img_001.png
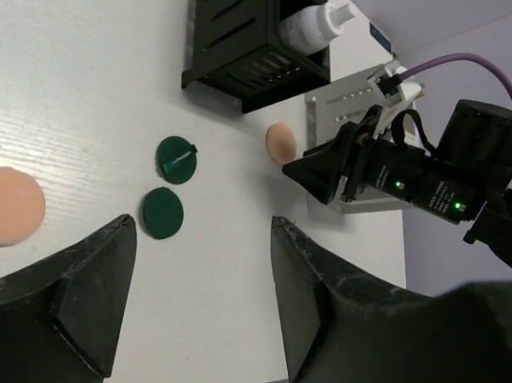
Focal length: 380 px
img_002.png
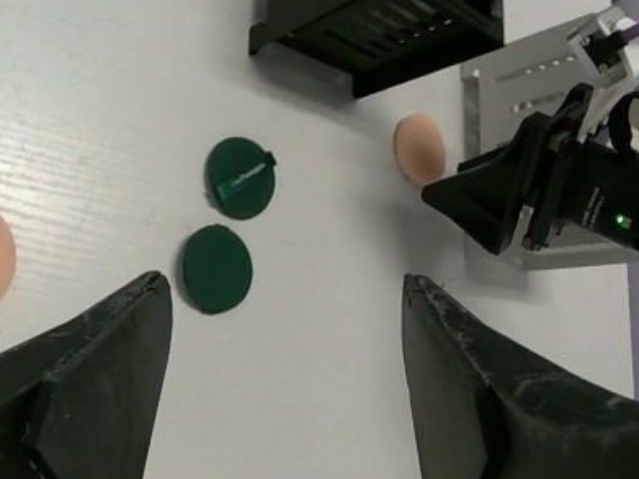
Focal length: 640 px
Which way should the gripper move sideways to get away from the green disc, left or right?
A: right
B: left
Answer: A: right
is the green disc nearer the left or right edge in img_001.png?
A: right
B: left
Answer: B: left
